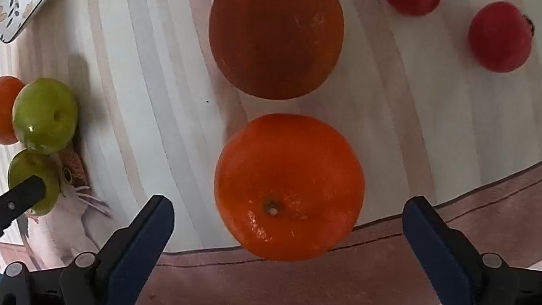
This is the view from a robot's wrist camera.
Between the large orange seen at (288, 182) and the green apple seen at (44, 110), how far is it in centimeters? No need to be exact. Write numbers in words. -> Sixteen centimetres
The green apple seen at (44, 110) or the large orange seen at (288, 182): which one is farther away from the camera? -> The green apple
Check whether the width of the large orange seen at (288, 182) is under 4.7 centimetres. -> No
